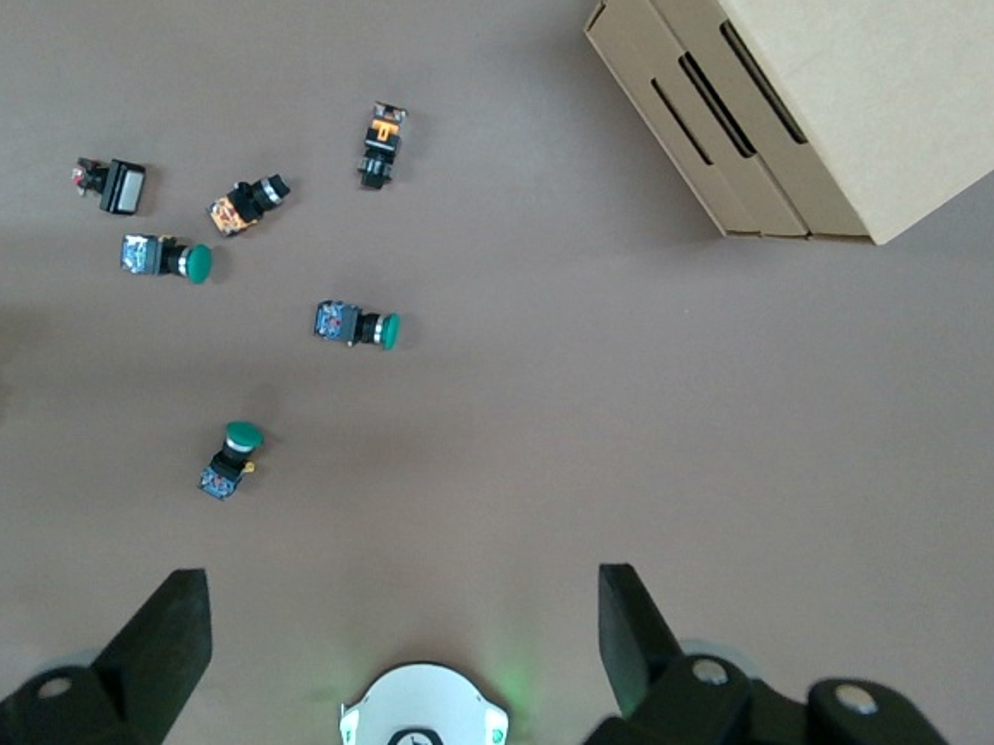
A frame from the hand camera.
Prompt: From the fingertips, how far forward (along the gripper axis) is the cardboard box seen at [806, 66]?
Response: Close to 0.243 metres.

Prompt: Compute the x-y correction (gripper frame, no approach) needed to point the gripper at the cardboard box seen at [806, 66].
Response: It's 0.222 metres to the right and 0.191 metres up in the gripper's frame.

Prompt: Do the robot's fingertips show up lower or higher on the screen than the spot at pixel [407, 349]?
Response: The robot's fingertips are lower in the picture.

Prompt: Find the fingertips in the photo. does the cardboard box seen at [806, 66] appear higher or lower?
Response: The cardboard box seen at [806, 66] is higher in the photo.

